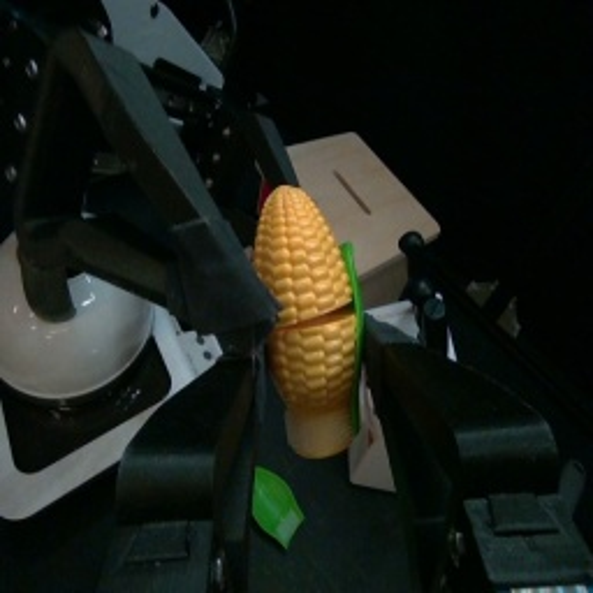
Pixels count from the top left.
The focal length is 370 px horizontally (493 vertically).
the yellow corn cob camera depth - 11.9 cm
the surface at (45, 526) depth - 25.7 cm
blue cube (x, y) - no blue cube visible
